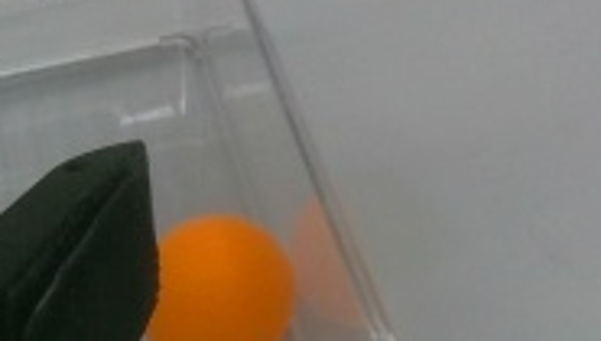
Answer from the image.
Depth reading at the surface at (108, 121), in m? 0.245 meters
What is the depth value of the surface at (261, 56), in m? 0.259 meters
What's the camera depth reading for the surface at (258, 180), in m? 0.236 meters
